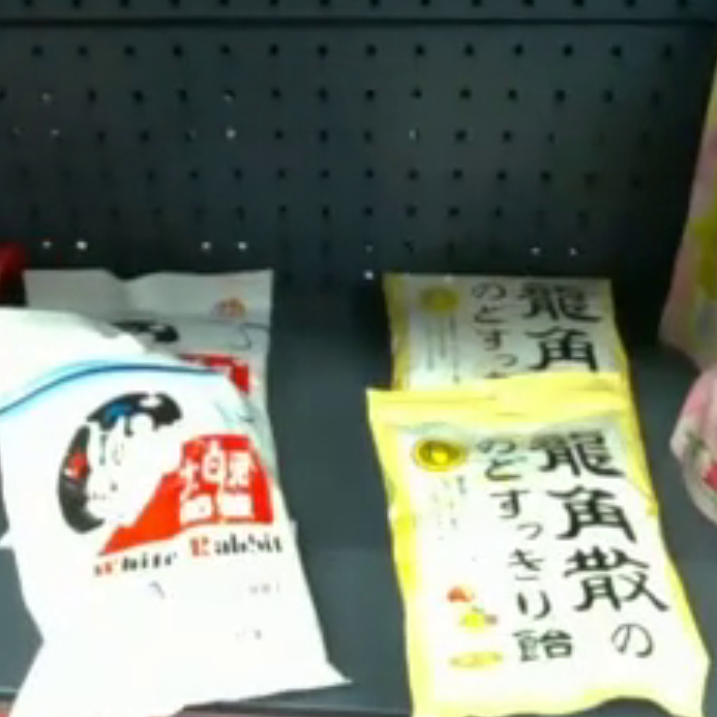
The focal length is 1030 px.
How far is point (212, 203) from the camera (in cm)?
48.5
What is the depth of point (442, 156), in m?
0.461
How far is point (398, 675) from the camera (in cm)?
37.0
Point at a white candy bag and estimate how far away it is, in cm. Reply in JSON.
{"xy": [156, 544], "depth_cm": 36.8}
